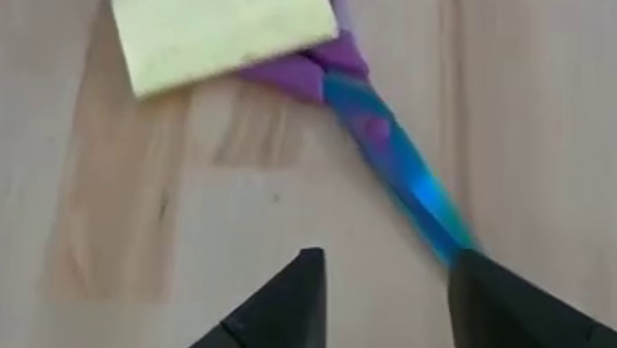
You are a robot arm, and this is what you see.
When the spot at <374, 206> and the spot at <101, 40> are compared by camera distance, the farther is the spot at <101, 40>.
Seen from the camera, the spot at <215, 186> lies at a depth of 8 inches.
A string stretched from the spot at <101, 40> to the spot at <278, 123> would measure 3 inches.
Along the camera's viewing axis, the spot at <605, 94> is 8 inches out.
